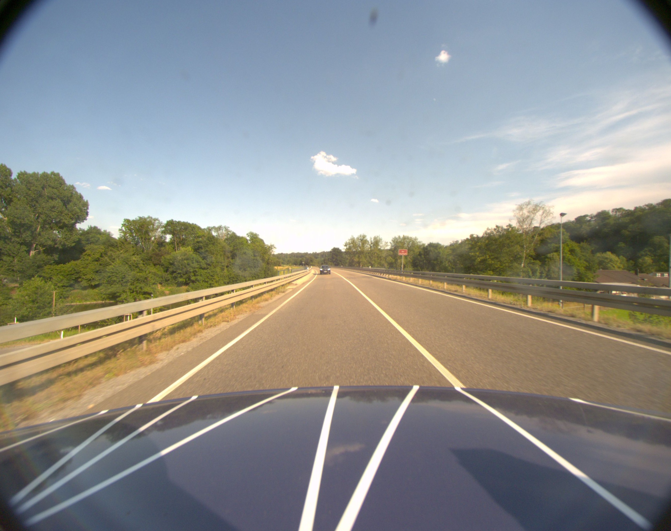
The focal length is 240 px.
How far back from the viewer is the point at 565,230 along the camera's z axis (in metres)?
43.8

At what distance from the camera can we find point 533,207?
4188cm

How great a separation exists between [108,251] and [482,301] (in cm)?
10281

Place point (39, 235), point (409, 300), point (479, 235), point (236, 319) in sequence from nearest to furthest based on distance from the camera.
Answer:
point (236, 319) < point (409, 300) < point (479, 235) < point (39, 235)

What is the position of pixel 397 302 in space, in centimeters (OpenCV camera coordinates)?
(247, 139, 963)

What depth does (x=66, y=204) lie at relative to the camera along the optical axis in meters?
70.6

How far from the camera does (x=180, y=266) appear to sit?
76316mm

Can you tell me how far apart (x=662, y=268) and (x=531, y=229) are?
81675mm

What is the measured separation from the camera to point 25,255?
63.5 meters

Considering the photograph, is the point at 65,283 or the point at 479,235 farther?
the point at 65,283

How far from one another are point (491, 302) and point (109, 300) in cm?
8889

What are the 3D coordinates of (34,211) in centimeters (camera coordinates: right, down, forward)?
(-7880, -1482, 6149)

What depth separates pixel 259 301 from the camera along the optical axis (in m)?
11.2

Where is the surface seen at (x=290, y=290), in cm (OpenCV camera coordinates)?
(-307, 150, 1567)

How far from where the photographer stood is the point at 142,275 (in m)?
67.4

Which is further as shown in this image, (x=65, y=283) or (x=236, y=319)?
(x=65, y=283)

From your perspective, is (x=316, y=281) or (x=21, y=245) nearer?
(x=316, y=281)

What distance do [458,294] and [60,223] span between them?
102 meters

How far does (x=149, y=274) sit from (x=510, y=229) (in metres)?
87.5

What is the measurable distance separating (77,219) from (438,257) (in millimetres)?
104861

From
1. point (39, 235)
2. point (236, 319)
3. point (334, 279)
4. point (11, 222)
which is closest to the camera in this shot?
point (236, 319)

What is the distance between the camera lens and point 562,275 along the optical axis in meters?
43.2

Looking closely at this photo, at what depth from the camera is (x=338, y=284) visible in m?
20.1
